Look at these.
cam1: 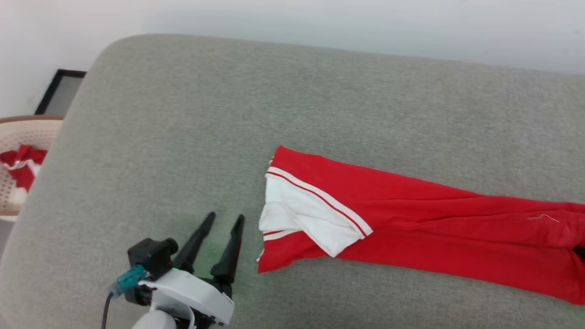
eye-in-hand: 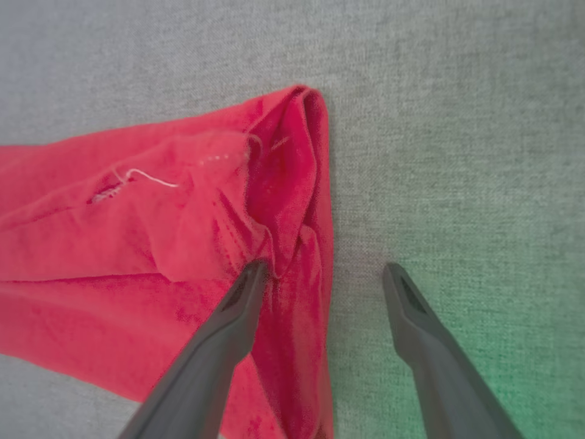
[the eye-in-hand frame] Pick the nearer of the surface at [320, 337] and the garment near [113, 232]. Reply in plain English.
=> The surface at [320, 337] sits closer.
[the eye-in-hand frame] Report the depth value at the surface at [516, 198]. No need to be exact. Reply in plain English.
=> 9 centimeters.
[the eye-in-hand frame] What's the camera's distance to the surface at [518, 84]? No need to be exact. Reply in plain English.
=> I'd estimate 9 centimeters.
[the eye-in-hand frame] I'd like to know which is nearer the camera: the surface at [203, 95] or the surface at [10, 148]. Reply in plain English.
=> The surface at [203, 95].
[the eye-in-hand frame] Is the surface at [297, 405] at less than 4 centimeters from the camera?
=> no
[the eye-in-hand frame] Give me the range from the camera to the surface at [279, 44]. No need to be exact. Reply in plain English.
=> Maybe 13 centimeters.
